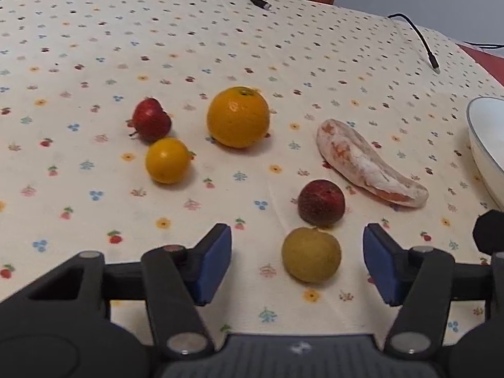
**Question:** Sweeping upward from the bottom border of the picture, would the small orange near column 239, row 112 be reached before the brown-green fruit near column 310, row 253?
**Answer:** no

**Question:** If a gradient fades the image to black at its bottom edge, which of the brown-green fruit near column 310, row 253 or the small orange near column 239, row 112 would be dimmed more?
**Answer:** the brown-green fruit

